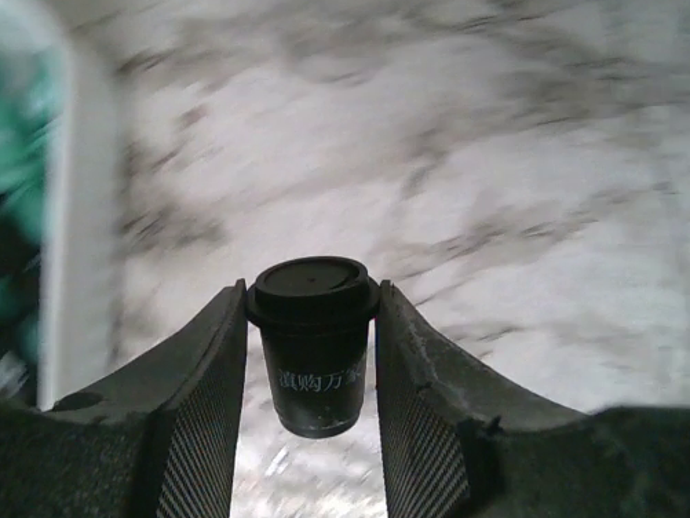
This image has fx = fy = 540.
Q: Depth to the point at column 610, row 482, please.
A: 4 cm
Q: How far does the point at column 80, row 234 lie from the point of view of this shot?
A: 25 cm
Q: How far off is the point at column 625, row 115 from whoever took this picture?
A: 24 cm
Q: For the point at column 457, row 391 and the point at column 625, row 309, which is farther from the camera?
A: the point at column 625, row 309
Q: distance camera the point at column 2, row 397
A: 27 cm
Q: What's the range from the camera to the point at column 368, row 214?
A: 27 cm
